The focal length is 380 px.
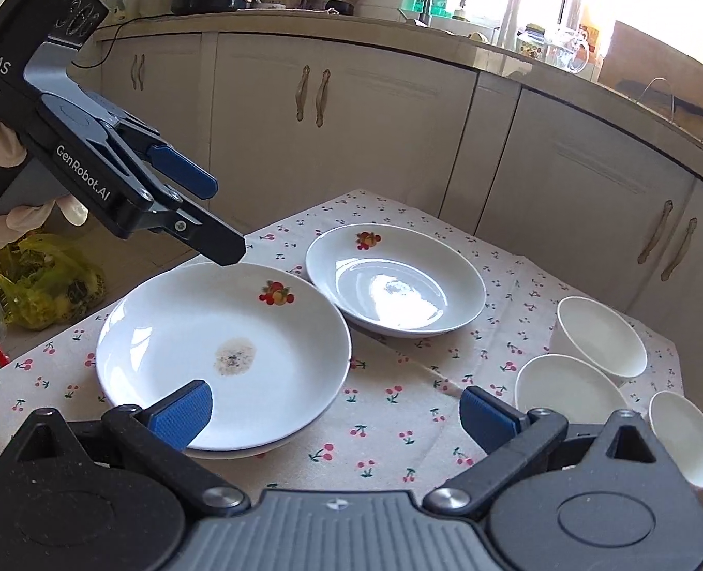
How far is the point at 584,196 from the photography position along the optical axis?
2.016 ft

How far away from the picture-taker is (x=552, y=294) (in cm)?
44.9

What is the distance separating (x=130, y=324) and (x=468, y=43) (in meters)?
0.669

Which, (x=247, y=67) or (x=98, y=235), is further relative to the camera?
(x=98, y=235)

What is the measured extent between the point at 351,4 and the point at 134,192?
4.433 ft

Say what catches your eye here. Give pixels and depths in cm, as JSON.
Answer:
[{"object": "yellow bag", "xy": [50, 283], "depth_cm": 87.5}]

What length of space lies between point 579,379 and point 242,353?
0.874 ft

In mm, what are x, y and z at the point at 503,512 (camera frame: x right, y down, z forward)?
(25, 36, 51)

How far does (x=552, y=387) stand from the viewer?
10.44 inches

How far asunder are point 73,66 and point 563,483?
187.2 cm

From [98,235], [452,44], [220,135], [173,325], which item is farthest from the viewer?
[98,235]

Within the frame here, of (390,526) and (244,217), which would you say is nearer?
(390,526)

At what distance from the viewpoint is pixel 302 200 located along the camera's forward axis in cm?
98.6

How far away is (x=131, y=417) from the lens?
0.263 feet

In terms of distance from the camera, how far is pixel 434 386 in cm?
29.4

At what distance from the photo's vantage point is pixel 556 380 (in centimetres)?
26.4

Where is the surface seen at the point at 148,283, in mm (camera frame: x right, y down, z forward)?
(-163, -2, 280)

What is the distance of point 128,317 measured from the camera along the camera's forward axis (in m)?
0.257
